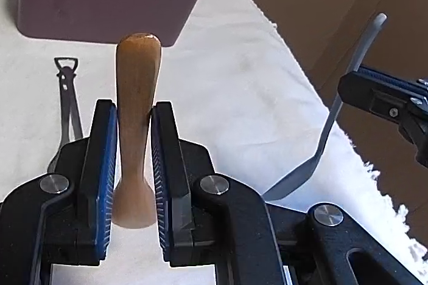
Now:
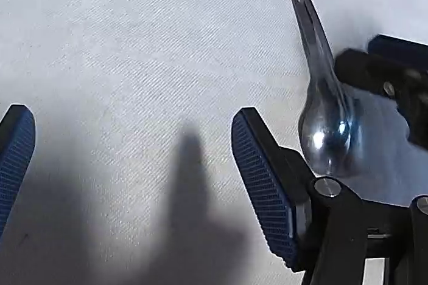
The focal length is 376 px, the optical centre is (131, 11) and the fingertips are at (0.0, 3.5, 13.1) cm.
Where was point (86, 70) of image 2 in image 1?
out of view
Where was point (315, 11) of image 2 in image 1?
[74, 95]
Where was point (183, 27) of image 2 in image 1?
out of view
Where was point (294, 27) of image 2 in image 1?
[58, 108]
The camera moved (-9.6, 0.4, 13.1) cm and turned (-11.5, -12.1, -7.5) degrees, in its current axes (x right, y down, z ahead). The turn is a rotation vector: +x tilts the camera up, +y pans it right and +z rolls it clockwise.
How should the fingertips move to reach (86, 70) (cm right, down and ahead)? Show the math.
Match in image 1: out of view, so can't triangulate
Depth by eye: about 16.0 cm
Right of the camera = (x - centre x) * depth / focal length = (86 - 131) * 16.0 / 376 = -1.9 cm
Down from the camera = (y - centre y) * depth / focal length = (70 - 11) * 16.0 / 376 = 2.5 cm
Offset = (right, down, depth) - fingertips = (-1.9, 2.5, 16.0) - (0.0, 3.5, 13.1) = (-1.9, -1.0, 2.9) cm
If I closed now, would that point be between the fingertips? no
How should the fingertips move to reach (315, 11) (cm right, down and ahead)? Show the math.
Match in image 1: (74, 95)
Lens distortion: too large to triangulate
Depth by eye: about 21.5 cm
Right of the camera: about 11.5 cm
Down from the camera: about 0.0 cm
Offset = (right, down, depth) - fingertips = (11.5, 0.0, 21.5) - (0.0, 3.5, 13.1) = (11.5, -3.5, 8.4) cm
If I closed now, would that point be between the fingertips? no
